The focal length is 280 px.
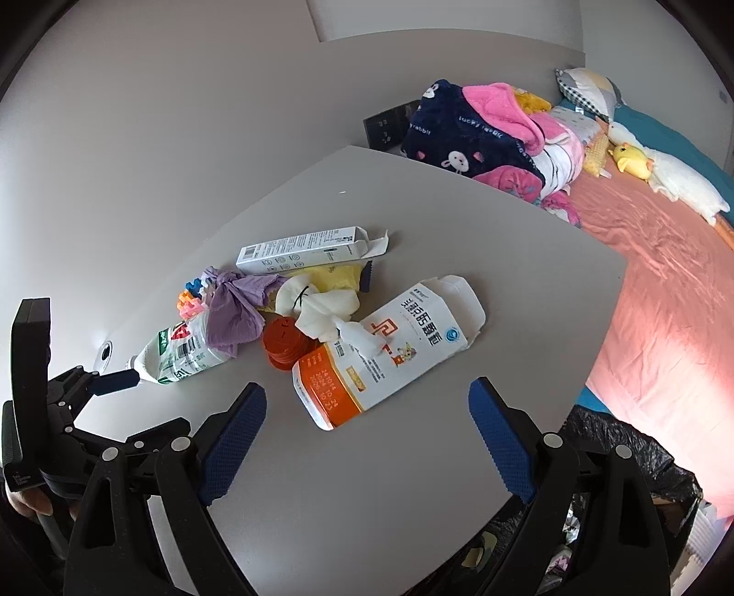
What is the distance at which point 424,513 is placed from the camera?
0.478 feet

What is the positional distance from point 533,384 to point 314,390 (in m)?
0.16

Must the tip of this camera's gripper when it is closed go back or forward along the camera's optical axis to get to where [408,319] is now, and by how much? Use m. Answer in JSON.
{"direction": "forward", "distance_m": 0.058}

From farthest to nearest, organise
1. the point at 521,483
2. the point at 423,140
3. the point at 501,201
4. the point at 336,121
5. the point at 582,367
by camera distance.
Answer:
the point at 423,140 > the point at 336,121 > the point at 501,201 > the point at 582,367 > the point at 521,483

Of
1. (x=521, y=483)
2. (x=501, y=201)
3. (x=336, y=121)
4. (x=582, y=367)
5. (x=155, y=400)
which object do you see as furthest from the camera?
(x=336, y=121)

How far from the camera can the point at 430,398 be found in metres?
0.19

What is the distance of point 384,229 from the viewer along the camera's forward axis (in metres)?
0.30

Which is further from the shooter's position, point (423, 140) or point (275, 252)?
point (423, 140)

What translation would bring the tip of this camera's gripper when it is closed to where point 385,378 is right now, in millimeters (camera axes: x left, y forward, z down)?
(-10, 50, 9)

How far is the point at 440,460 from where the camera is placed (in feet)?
0.54

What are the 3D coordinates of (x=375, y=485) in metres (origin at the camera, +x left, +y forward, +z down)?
(-0.005, 0.163, 0.120)

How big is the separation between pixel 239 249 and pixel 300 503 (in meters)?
0.31

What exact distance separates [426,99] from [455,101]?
0.06 metres

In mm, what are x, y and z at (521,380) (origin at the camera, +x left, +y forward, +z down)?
(-114, 181, 53)

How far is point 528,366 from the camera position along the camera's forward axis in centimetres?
18.5

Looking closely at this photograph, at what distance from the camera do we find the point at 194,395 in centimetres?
23.0

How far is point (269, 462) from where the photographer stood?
184mm

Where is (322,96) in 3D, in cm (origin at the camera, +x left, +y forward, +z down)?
(7.5, 37.1, -35.9)

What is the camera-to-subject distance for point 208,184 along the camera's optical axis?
34.2cm

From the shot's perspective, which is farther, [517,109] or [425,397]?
[517,109]

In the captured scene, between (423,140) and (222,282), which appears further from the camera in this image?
(423,140)

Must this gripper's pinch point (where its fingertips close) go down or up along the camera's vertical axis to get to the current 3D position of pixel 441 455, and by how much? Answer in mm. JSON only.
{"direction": "down", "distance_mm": 62}

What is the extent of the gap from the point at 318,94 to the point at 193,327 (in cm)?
40.7

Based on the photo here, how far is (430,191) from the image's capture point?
32.8cm

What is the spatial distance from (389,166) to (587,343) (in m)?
0.35

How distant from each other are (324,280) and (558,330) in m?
0.20

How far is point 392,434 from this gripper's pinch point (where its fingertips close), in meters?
0.07
